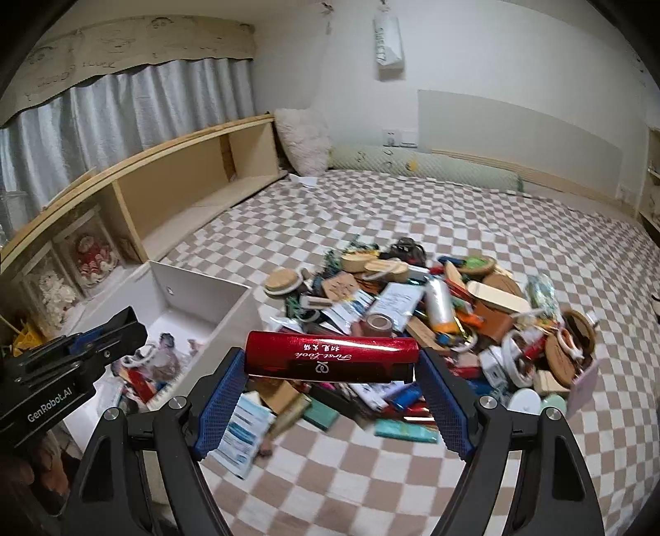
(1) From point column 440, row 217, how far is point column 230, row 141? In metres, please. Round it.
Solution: Approximately 0.98 metres.
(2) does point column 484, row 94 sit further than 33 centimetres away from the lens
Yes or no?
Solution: Yes
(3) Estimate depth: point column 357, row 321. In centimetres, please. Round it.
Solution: Depth: 40 centimetres.
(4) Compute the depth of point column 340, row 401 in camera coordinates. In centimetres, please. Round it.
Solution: Around 30 centimetres.
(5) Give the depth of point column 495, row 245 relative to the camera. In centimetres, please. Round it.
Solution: 55 centimetres, roughly.
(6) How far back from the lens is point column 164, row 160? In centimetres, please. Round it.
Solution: Approximately 73 centimetres.
